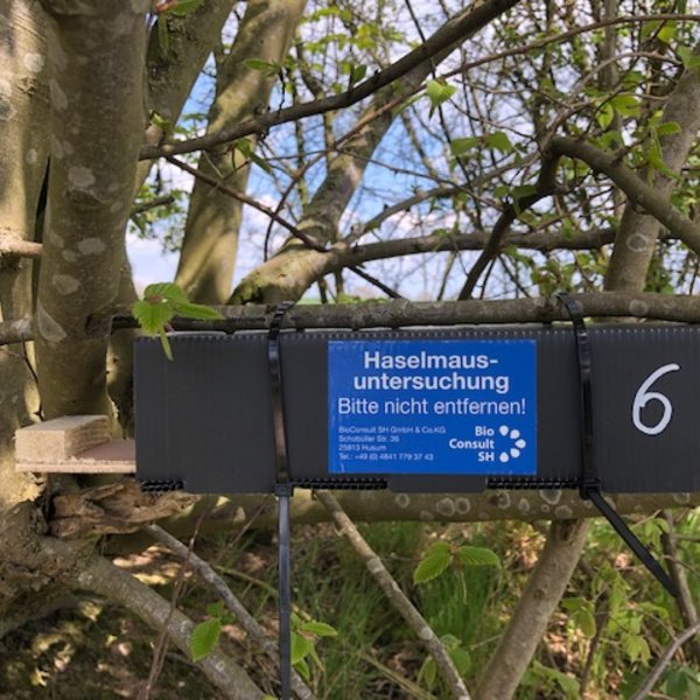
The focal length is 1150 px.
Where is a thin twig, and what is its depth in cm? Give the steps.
Location: (247, 202)
Edges: (168, 156), (324, 249)
Apparent span = sqrt((324 - 168)**2 + (249 - 156)**2) = 182 px
Real span ~ 10.0 cm
Depth = focal length * real span / apparent span = 1150 * 10.0 / 182 = 63.2 cm
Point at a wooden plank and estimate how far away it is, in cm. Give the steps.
Location: (74, 447)
Edges: (15, 443), (134, 450)
Apparent span = sqrt((134 - 15)**2 + (450 - 443)**2) = 119 px
Real span ~ 4.8 cm
Depth = focal length * real span / apparent span = 1150 * 4.8 / 119 = 46.4 cm
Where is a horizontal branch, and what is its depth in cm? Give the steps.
Location: (471, 245)
Edges: (334, 252), (614, 236)
Apparent span = sqrt((614 - 334)**2 + (252 - 236)**2) = 280 px
Real span ~ 18.5 cm
Depth = focal length * real span / apparent span = 1150 * 18.5 / 280 = 76.0 cm
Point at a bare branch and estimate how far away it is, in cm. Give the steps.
Location: (175, 627)
Edges: (89, 561), (261, 699)
Apparent span = sqrt((261 - 89)**2 + (699 - 561)**2) = 221 px
Real span ~ 10.8 cm
Depth = focal length * real span / apparent span = 1150 * 10.8 / 221 = 56.2 cm
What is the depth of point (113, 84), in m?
0.394
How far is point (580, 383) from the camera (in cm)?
41.6
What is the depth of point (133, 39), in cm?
38.7
